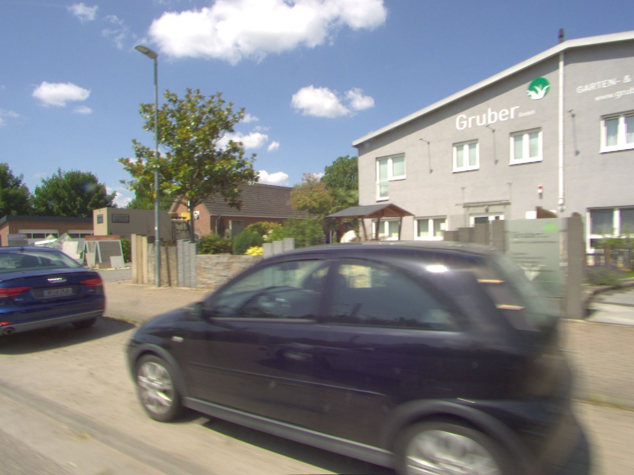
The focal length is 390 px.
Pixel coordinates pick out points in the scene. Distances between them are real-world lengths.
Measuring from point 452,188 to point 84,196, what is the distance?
3937 cm

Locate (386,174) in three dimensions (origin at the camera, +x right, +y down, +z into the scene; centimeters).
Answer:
(365, -314, 2018)

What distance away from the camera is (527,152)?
1529 cm

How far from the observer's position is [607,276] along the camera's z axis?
27.3 feet

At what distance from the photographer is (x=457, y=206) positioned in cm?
1662

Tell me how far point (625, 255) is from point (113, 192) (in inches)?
1857

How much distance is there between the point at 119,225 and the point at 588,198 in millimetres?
25142

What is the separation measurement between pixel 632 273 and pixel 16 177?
48297 mm

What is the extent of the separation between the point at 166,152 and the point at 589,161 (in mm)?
14700

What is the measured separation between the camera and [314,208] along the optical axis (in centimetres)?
1646

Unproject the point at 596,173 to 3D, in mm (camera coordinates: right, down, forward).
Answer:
(9957, -2211, 13588)

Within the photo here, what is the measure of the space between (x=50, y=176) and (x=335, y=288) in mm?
49976

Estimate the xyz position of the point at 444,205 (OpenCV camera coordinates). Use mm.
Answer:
(5855, -1410, 17679)

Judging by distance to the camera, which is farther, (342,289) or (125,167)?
(125,167)

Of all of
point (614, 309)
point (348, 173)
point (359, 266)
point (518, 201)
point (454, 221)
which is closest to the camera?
point (359, 266)

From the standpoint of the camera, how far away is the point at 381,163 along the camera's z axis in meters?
20.4

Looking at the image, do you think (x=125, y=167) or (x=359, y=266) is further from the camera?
(x=125, y=167)

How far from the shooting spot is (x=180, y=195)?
42.2 ft

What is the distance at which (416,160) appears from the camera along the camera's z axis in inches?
735

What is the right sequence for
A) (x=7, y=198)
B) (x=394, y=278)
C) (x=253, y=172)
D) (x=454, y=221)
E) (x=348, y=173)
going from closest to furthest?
(x=394, y=278) < (x=253, y=172) < (x=454, y=221) < (x=7, y=198) < (x=348, y=173)

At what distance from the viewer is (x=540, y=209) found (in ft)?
40.4

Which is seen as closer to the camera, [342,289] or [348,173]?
[342,289]

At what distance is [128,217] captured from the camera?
91.6 ft
